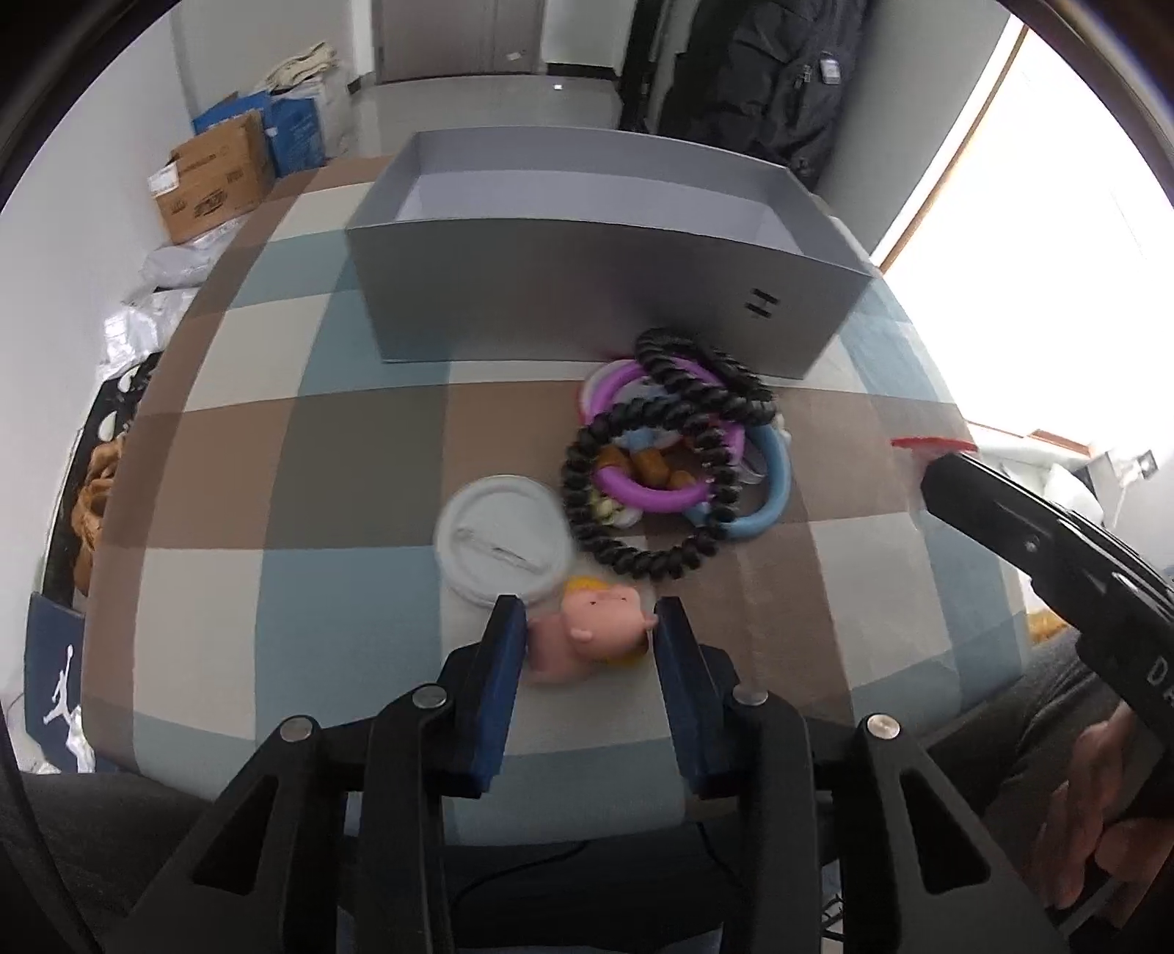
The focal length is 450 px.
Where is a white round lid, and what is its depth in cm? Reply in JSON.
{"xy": [503, 538], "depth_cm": 13.5}
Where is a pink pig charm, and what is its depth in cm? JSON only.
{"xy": [601, 624], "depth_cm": 10.8}
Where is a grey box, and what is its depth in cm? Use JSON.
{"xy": [527, 243], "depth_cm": 11.8}
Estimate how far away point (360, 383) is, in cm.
15.3
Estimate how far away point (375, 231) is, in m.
0.106
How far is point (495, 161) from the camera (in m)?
0.164
